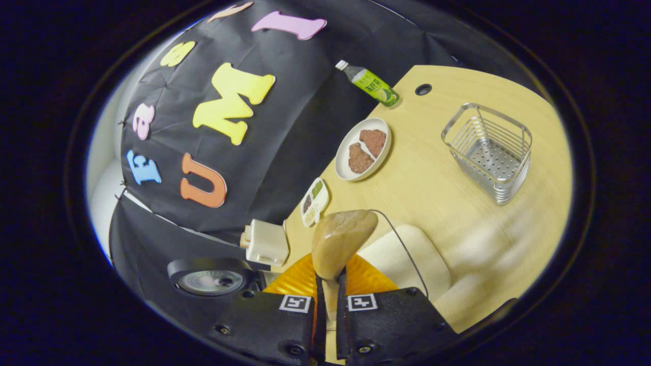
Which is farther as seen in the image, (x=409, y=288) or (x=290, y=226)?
(x=290, y=226)

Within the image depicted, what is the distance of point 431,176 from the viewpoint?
0.25 meters

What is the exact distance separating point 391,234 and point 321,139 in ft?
1.75

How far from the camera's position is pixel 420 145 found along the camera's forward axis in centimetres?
29.2

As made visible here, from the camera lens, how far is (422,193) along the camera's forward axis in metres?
0.25

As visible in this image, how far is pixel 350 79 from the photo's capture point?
34.3 cm

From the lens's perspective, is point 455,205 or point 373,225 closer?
point 373,225

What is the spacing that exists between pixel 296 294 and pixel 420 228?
23.6 centimetres

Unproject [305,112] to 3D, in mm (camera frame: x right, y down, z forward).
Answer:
(-82, -331, 587)

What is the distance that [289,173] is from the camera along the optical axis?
0.74m

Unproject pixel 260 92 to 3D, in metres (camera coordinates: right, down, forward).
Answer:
(-0.267, -0.424, 0.515)

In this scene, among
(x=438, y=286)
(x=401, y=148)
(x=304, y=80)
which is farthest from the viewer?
(x=304, y=80)

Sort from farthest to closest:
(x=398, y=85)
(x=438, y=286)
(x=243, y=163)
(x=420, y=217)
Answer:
(x=243, y=163) > (x=398, y=85) > (x=420, y=217) > (x=438, y=286)

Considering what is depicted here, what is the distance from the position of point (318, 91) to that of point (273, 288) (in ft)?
2.20

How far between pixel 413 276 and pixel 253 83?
0.81m

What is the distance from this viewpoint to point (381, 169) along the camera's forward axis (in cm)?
37.2

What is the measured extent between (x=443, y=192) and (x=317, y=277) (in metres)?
0.24

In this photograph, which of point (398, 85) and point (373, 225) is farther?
point (398, 85)

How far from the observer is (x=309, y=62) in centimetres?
45.2

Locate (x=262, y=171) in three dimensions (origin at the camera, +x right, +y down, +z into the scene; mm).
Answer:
(-301, -79, 719)

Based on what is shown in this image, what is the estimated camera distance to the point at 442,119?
24.9 cm

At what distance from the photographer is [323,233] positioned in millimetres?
81

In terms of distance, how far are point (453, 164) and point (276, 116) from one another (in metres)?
0.62
